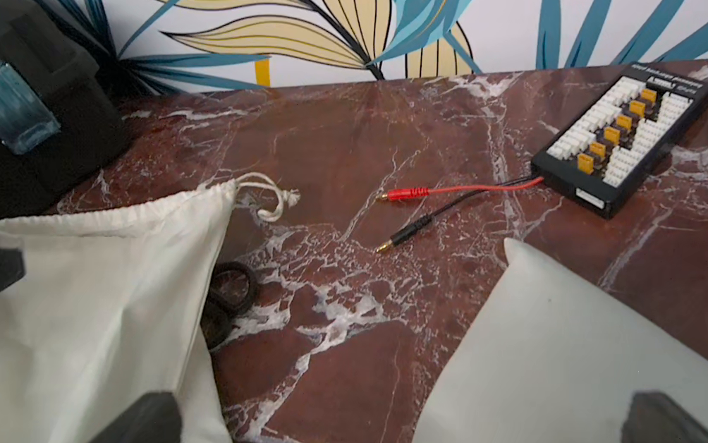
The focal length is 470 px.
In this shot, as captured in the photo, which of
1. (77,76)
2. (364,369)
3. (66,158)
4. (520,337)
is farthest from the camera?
(66,158)

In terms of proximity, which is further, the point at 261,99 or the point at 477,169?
the point at 261,99

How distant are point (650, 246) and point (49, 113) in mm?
549

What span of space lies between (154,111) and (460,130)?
1.345 feet

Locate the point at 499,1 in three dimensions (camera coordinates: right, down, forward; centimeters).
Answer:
(14.1, -19.8, 42.4)

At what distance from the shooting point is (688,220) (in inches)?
11.93

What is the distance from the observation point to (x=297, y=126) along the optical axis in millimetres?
509

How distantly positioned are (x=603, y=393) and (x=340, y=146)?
0.329 meters

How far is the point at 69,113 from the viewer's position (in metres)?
0.513

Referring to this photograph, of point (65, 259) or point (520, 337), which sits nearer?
point (520, 337)

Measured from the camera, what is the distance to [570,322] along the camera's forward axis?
0.697 feet

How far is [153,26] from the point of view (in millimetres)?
573

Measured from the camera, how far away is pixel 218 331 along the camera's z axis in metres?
0.371

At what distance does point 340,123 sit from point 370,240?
0.508 ft

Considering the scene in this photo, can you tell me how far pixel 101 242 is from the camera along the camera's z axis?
373 millimetres

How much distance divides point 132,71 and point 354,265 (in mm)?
452

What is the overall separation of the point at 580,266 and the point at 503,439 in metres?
0.150

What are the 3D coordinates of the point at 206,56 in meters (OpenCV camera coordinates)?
(-0.180, -0.192, 0.583)

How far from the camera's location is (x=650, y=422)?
90mm

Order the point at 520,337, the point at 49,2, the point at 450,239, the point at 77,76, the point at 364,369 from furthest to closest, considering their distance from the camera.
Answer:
1. the point at 49,2
2. the point at 77,76
3. the point at 450,239
4. the point at 364,369
5. the point at 520,337

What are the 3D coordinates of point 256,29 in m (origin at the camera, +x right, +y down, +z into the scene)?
(-0.111, -0.206, 0.532)

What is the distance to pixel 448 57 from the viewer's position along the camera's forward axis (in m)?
0.484

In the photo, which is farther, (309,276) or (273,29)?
(273,29)
